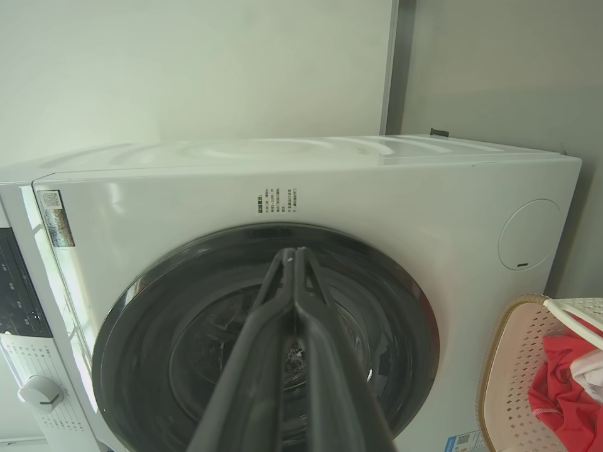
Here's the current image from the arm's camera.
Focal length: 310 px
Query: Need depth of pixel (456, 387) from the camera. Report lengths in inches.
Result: Measured from the camera, pixel (456, 387) is 19.9 in away.
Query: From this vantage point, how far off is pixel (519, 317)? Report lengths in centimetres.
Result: From the viewpoint of this photo, pixel (519, 317) is 40.1 cm away.
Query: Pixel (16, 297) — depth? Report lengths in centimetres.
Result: From where the picture was taken, pixel (16, 297) is about 40.7 cm away.
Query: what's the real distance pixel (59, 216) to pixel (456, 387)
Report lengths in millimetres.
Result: A straight line from pixel (59, 216) to pixel (456, 387) would be 639 mm long.
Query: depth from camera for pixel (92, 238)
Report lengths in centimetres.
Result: The camera is separated from pixel (92, 238) by 37.6 cm.
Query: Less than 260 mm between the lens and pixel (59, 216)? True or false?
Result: false
